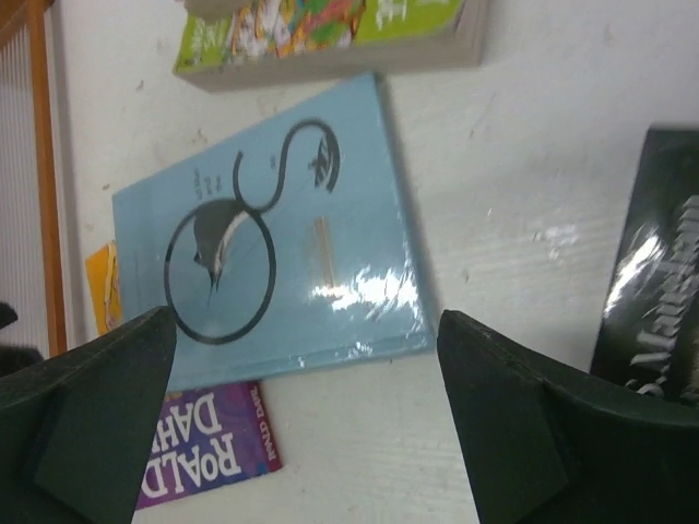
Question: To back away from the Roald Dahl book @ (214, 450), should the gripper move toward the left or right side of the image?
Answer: right

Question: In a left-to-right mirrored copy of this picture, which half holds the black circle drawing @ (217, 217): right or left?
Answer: right

